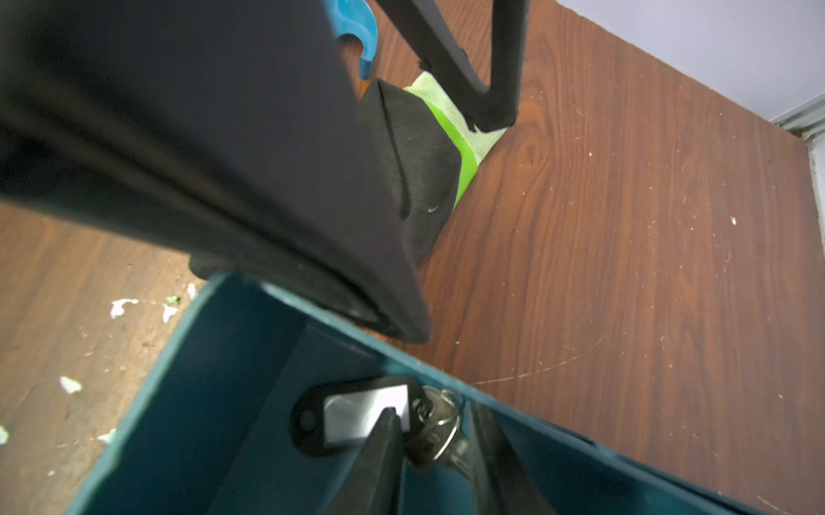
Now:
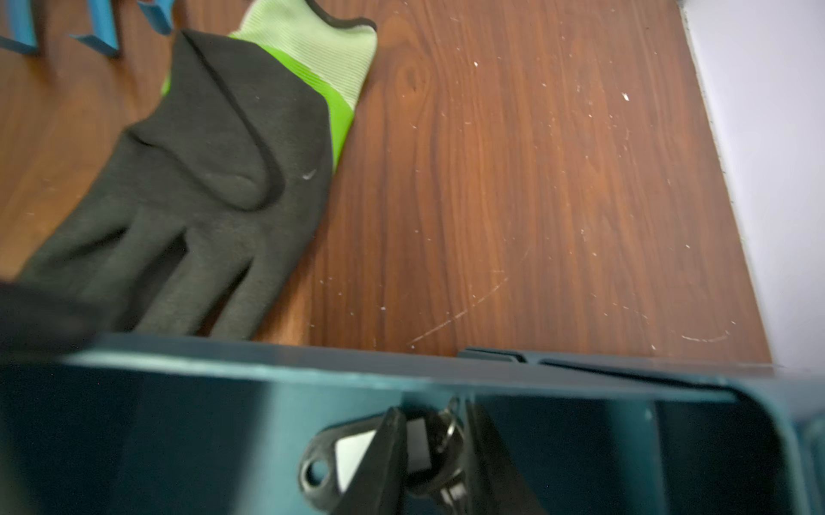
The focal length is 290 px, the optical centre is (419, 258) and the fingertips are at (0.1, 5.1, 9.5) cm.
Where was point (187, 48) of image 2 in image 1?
[376, 91]
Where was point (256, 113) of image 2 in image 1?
[405, 149]
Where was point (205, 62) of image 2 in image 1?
[384, 104]
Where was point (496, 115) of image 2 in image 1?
[600, 203]
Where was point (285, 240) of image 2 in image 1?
[400, 255]
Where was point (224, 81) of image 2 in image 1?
[391, 121]
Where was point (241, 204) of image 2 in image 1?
[379, 215]
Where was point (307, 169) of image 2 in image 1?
[431, 204]
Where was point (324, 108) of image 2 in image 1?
[458, 159]
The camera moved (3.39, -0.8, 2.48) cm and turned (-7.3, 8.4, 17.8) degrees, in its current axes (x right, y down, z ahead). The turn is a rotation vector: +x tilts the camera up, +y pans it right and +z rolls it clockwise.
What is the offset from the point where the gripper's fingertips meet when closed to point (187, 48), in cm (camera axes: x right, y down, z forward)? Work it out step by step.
In image 1: (376, 91)
Lens distortion: small, but non-square pixels can throw off triangulation
Estimated depth ~ 16.4 cm
Right of the camera ~ -13.2 cm
Down from the camera ~ -11.2 cm
Offset = (right, down, depth) - fingertips = (-13.2, -11.2, 16.4) - (0.1, 5.1, 9.5) = (-13.3, -16.3, 6.9) cm
Is that point where the fingertips would close? no
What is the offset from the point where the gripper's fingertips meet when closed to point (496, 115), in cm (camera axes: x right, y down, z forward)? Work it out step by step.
In image 1: (600, 203)
Lens distortion: small
Corrected for the turn = (600, 203) rotated by (7.3, -8.4, -17.8) degrees = (523, 124)
Shift in x = 523 - 496 = 27 px
Pixels from centre = 523 - 419 = 104 px
Depth = (focal length * move right - pixels from centre * move ahead) / shift = (290 * 3.39 - 104 * 2.48) / 27 = (983.1 - 257.92) / 27 = 725.18 / 27 = 26.9 cm
Right of the camera ~ 7.2 cm
Down from the camera ~ -12.4 cm
Offset = (right, down, depth) - fingertips = (7.2, -12.4, 26.9) - (0.1, 5.1, 9.5) = (7.1, -17.5, 17.4) cm
Is that point where the fingertips would close? no
